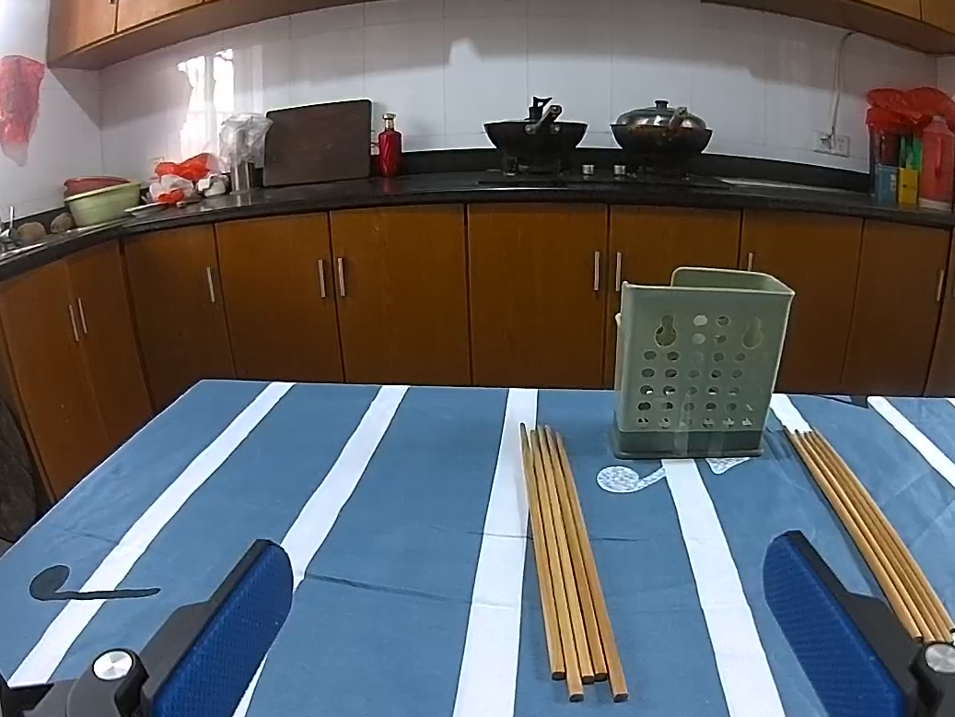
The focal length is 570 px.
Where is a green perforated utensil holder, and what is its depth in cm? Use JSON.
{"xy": [702, 343], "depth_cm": 41.4}
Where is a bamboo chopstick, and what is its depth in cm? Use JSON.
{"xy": [804, 447], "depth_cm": 45.6}
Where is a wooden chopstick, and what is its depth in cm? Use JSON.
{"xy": [578, 522], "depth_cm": 37.2}
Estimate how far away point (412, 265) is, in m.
1.508
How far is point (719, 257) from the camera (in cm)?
150.5
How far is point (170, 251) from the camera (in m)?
1.464
